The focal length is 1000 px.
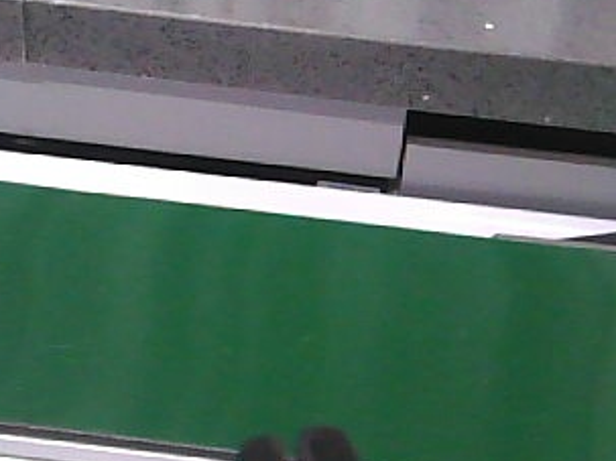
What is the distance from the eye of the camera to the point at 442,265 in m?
0.379

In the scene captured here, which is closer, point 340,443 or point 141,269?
point 340,443

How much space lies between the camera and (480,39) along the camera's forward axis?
56.0 centimetres

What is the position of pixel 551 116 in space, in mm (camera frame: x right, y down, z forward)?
(134, -62, 553)

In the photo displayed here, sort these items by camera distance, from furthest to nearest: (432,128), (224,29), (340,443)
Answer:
(432,128) > (224,29) > (340,443)

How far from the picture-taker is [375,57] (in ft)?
1.792

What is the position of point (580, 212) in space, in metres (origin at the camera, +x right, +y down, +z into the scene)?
(0.161, -0.011, 0.598)

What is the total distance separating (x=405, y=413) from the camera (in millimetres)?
298

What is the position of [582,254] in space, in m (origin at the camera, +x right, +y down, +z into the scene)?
(0.107, 0.010, 0.395)

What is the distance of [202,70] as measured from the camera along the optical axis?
1.825 feet

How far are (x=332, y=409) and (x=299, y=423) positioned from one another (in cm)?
1.2

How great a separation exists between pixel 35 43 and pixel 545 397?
36.5cm

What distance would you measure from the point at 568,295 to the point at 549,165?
231 mm

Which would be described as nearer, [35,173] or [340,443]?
[340,443]

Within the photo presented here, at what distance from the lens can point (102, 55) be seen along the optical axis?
21.87 inches

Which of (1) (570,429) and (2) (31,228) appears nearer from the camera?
(1) (570,429)

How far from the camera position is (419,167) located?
0.594 m

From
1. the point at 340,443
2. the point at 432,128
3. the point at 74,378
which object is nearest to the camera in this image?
the point at 340,443

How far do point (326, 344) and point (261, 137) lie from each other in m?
0.279

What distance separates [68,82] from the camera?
0.575 meters

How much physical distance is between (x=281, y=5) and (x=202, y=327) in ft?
0.999

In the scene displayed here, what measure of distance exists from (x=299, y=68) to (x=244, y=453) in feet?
1.516

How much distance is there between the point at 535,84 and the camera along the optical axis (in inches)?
21.48
